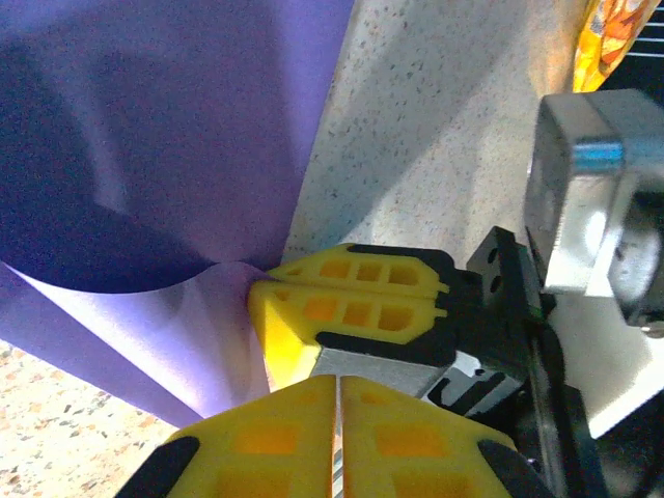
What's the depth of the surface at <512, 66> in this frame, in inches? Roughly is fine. 11in
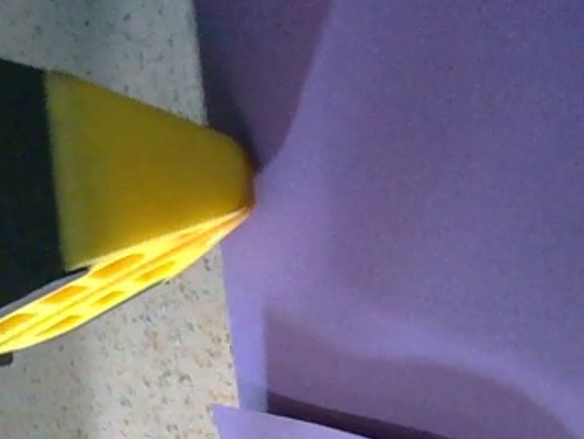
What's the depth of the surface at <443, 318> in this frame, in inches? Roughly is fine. 5in
